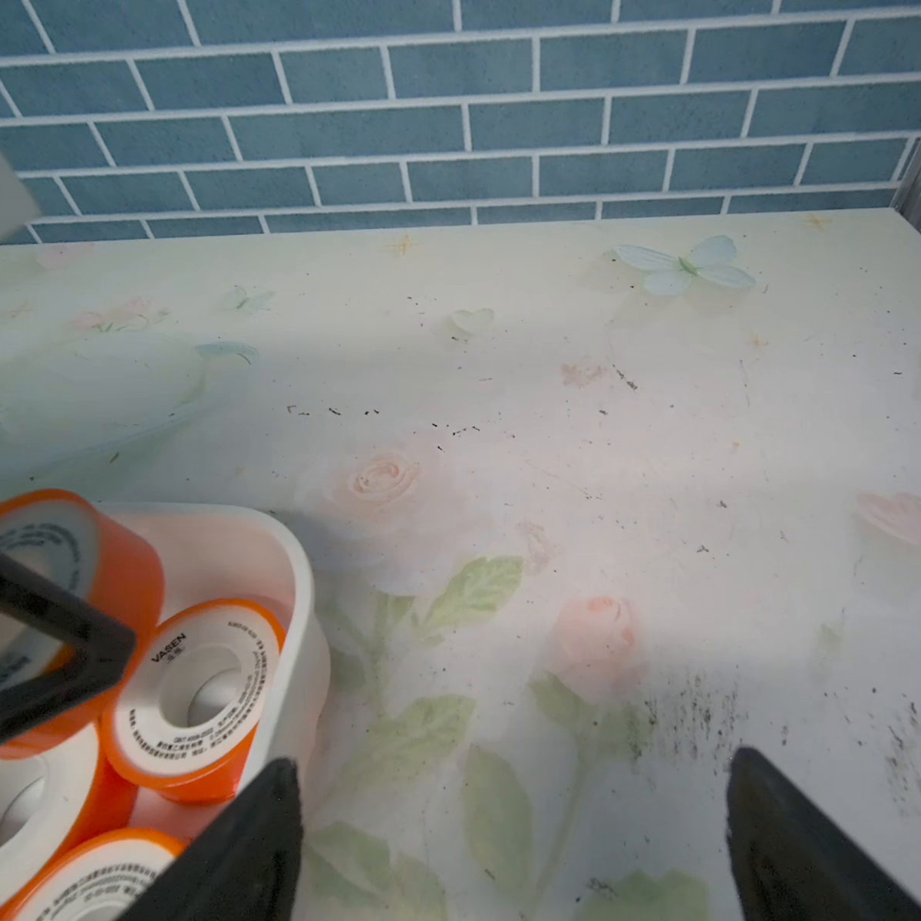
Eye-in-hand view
How far should you strafe to line up with the orange-rimmed spool seen at (96, 880)? I need it in mm. A rough figure will do.
Left by 130 mm.
How far must the end effector move forward until its tips are level with the white-faced orange spool seen at (183, 714)? I need it in mm. A rough figure will do.
85 mm.
How far does the TCP still need to travel forward to reach the level of the orange-rimmed spool seen at (96, 880)? I need it in mm. A rough figure will do.
30 mm.
In the tool frame, what's the up/down move from the current aim to the orange-rimmed spool seen at (96, 880)? I need it in mm. A rough figure will do.
Down by 93 mm.
Camera view: the white-faced orange spool seen at (183, 714) left or right of the gripper?
Left.
